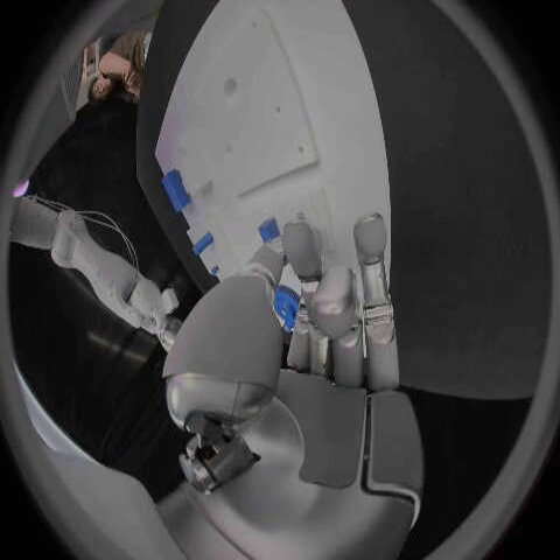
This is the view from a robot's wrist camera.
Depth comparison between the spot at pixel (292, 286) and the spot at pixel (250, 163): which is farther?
the spot at pixel (292, 286)
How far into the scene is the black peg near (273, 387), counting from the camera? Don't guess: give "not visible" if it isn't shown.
not visible
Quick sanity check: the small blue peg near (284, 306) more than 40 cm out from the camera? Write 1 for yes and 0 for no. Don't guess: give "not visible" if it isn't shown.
0
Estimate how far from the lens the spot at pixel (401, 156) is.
7.6 cm
